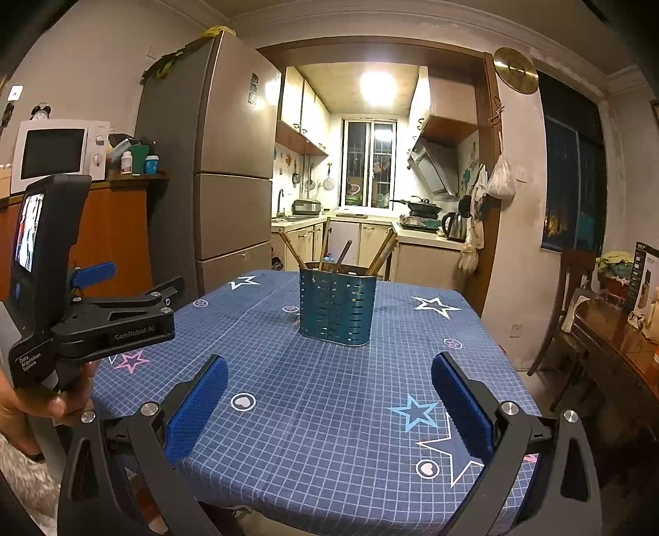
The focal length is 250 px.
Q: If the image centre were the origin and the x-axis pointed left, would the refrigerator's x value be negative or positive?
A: positive
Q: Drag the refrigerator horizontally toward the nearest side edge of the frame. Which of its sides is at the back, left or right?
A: right
